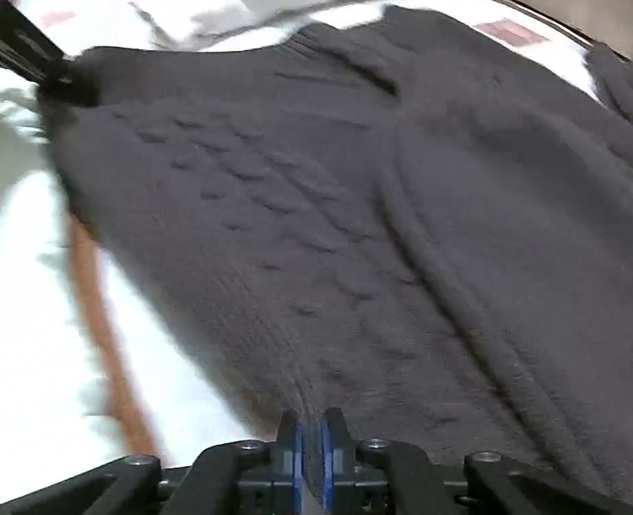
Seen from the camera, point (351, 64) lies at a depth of 14.5 inches.
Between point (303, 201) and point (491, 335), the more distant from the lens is point (303, 201).
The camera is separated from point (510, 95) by 12.0 inches.
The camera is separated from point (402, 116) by 11.6 inches.
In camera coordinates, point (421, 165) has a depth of 10.4 inches.
